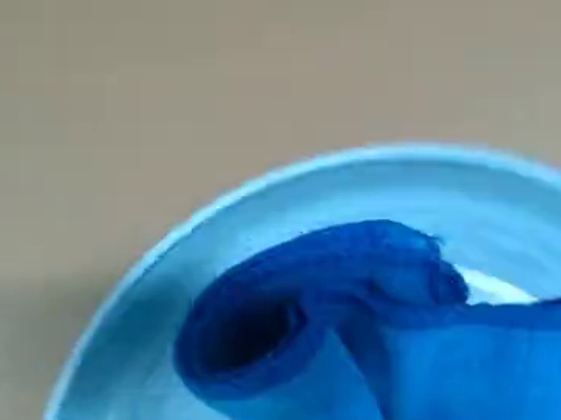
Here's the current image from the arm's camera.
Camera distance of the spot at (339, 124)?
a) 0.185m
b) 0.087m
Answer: a
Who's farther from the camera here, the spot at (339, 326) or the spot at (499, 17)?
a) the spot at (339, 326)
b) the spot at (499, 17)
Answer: b
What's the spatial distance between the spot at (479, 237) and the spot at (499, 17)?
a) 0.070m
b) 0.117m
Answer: a
